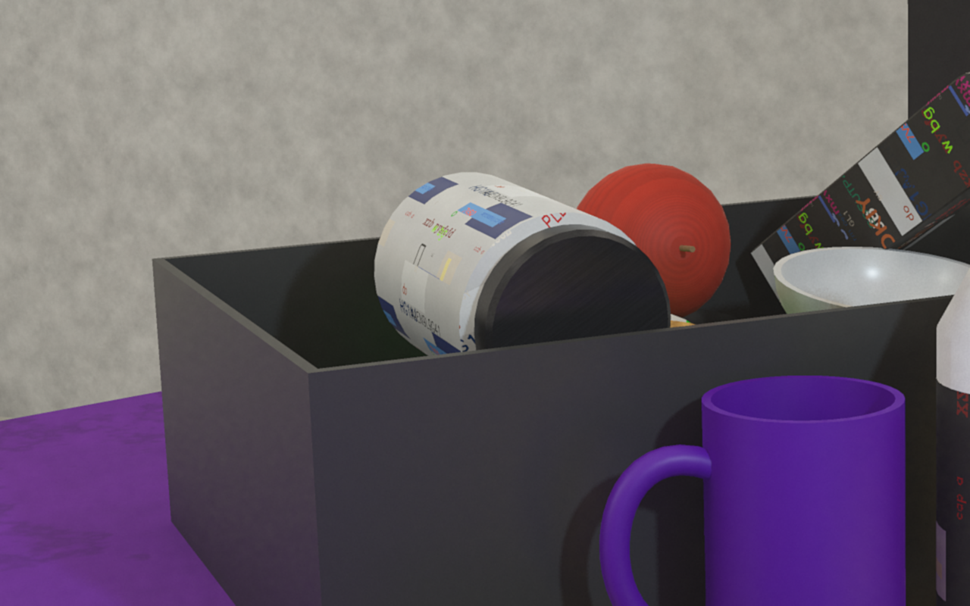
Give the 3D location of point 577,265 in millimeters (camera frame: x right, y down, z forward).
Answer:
(32, -13, 693)

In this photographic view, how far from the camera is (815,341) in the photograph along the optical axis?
0.704m

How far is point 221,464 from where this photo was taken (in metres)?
0.785

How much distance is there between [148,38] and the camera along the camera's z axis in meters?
3.988

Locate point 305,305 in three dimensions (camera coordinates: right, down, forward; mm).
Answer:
(-81, 1, 905)

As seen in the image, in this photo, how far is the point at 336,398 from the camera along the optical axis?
25.42 inches

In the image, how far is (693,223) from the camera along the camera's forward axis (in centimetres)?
84.2

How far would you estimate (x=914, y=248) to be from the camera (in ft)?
3.267

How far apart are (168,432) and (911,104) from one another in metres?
0.808

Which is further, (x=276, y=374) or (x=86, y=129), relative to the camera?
(x=86, y=129)

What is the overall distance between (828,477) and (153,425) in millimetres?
537

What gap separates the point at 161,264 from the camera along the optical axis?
0.864m

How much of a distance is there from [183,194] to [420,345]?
3.304 metres

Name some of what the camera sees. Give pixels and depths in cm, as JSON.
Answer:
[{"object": "jar", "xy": [508, 270], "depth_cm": 68.6}]

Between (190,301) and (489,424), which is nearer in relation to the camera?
(489,424)

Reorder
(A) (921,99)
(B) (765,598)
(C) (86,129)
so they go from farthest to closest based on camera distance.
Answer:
(C) (86,129), (A) (921,99), (B) (765,598)

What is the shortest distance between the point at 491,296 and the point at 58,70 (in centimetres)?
356.0

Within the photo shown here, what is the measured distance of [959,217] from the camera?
955 millimetres
